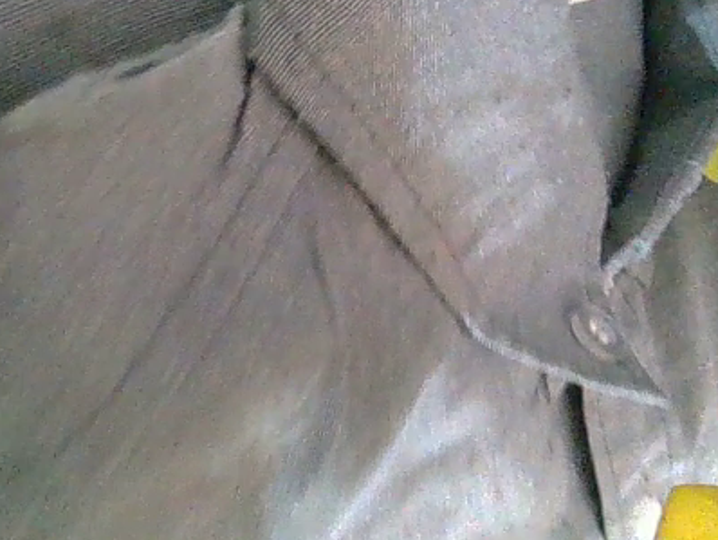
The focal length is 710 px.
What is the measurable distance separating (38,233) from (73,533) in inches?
1.48

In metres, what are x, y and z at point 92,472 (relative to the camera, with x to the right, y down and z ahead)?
(-0.034, 0.026, 0.087)

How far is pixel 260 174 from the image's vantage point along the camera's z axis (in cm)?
10.5

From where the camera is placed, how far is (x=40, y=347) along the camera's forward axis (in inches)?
3.30

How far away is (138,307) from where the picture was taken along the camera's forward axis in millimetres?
91

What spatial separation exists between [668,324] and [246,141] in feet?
0.509

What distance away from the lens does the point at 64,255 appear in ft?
0.282

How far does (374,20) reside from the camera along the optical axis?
0.109m

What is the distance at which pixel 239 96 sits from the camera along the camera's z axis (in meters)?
0.102

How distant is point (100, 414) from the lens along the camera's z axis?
87 millimetres

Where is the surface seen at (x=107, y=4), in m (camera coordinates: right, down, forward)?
(-0.034, -0.036, 0.093)

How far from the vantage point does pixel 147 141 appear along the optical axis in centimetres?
9.2

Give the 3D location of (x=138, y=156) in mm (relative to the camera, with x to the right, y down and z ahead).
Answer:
(-29, -15, 92)

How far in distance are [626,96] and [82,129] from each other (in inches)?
5.58

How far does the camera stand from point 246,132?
103 mm
